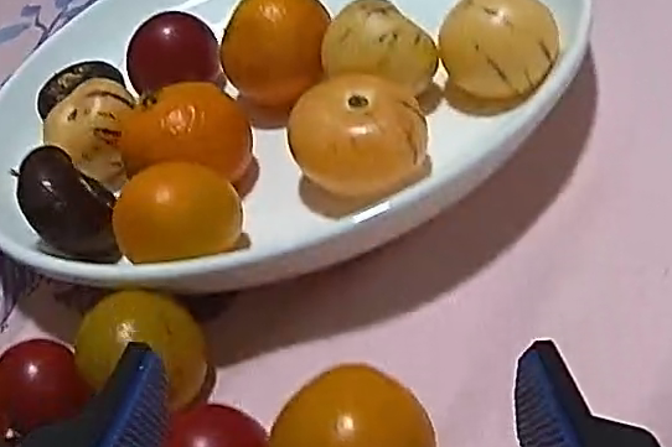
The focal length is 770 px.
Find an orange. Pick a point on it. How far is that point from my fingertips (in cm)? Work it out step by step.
Where the fingertips would meet: at (351, 375), depth: about 12.9 cm
Orange: at (274, 34), depth: about 27.7 cm
Ahead = object depth - fingertip depth = 27.7 - 12.9 = 14.8 cm
Right of the fingertips: about -2.7 cm
Down from the fingertips: about -8.5 cm
Straight-line distance = sqrt(ahead^2 + right^2 + down^2) = sqrt(14.8^2 + (-2.7)^2 + (-8.5)^2) = 17.3 cm
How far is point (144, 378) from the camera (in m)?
0.108
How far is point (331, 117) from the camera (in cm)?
23.6
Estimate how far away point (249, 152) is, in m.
0.262
